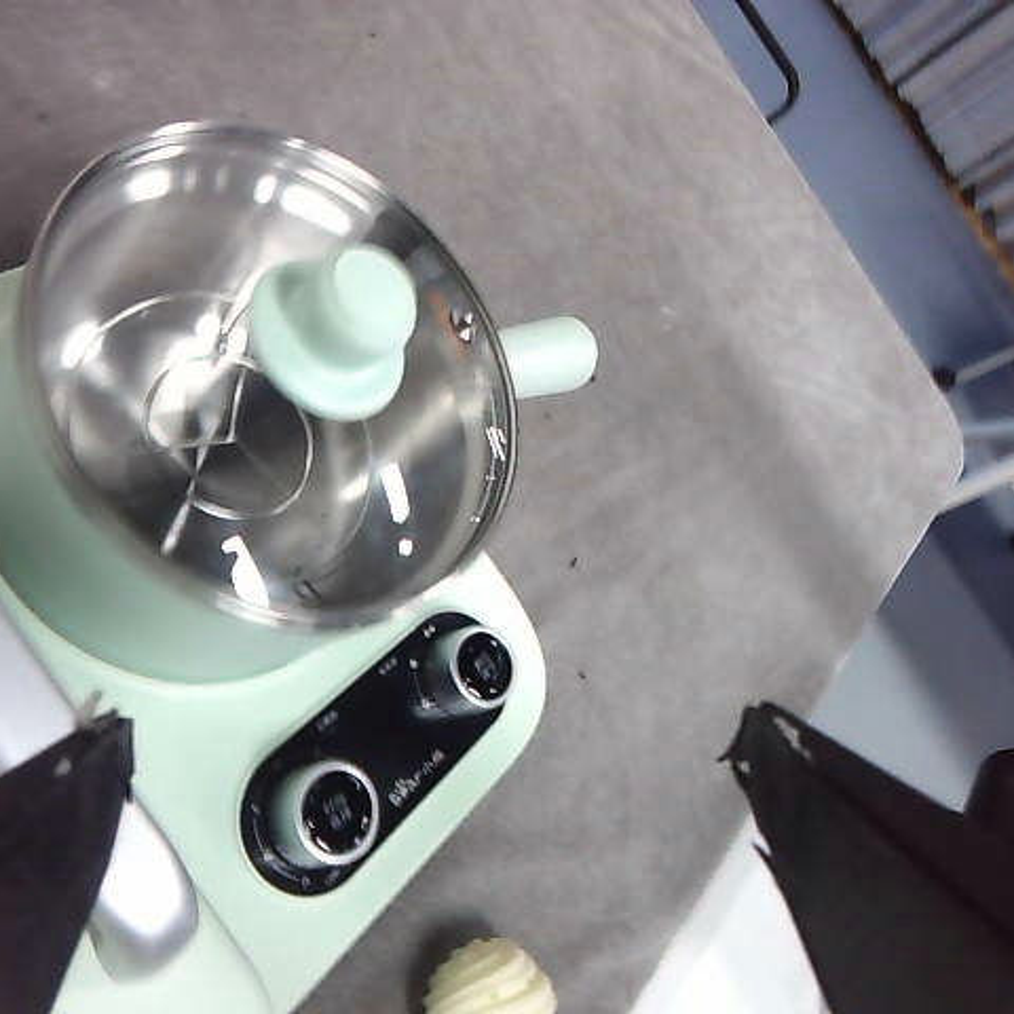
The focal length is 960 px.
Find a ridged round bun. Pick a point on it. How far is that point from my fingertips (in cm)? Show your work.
Where the fingertips would meet: at (446, 738), depth ≈ 12.3 cm
Ridged round bun: at (491, 977), depth ≈ 38.2 cm
Forward = object depth - fingertip depth = 38.2 - 12.3 = 25.9 cm
Right of the fingertips ≈ 2.0 cm
Down from the fingertips ≈ 15.7 cm
Total distance = √(forward² + right² + down²) = √(25.9² + 2.0² + 15.7²) = 30.4 cm
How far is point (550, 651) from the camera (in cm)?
49.5
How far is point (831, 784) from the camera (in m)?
0.097
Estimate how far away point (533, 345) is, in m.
0.387
